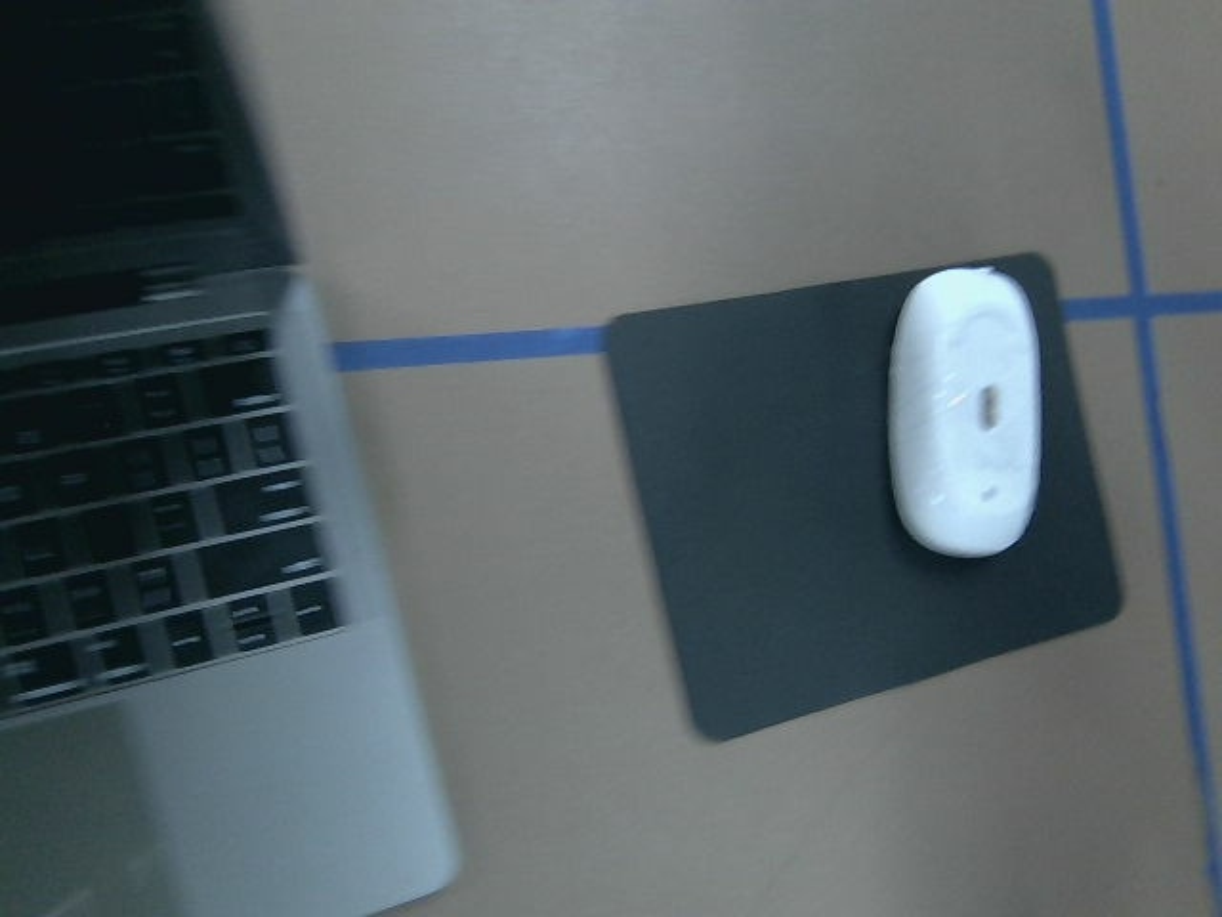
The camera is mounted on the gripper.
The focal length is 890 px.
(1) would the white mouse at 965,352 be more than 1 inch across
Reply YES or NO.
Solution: YES
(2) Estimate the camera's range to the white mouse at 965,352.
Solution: 33.3 centimetres
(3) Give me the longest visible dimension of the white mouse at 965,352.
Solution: 11.0 centimetres
